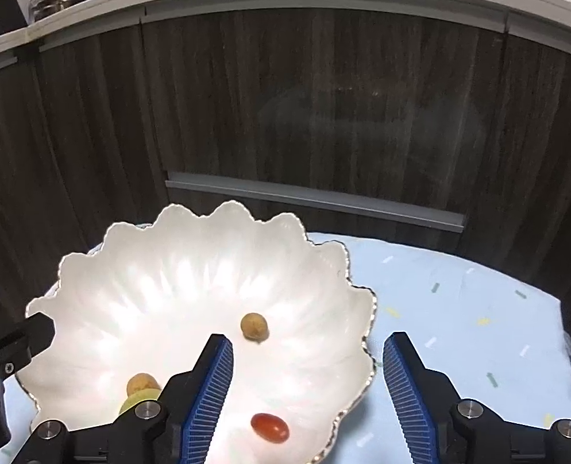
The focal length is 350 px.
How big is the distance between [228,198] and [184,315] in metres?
0.38

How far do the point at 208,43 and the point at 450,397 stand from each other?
0.59 m

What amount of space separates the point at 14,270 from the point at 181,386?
92.1 cm

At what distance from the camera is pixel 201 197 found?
702 millimetres

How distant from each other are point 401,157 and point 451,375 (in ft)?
1.18

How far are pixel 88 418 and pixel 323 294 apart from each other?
22.2 centimetres

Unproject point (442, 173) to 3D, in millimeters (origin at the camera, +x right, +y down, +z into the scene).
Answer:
(246, -95, 516)

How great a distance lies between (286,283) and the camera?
327 millimetres

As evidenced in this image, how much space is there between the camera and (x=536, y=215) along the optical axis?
486mm

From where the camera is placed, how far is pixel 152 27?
0.52m

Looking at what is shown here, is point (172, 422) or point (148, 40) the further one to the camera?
point (148, 40)

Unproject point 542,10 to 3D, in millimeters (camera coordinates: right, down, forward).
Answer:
(326, -297, 301)

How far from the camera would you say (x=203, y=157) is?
0.65 metres

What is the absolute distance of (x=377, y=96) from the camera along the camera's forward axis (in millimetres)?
485

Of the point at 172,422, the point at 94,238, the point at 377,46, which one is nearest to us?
the point at 172,422

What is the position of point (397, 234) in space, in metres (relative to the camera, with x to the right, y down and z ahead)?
(0.196, 0.003, 0.602)

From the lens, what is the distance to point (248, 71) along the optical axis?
20.73 inches

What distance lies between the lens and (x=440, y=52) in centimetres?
41.4

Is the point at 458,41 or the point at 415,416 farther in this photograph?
the point at 458,41

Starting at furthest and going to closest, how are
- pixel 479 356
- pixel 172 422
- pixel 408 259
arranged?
1. pixel 408 259
2. pixel 479 356
3. pixel 172 422

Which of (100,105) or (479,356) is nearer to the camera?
(479,356)

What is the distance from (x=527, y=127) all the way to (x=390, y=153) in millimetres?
224

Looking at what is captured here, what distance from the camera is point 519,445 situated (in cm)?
5.9
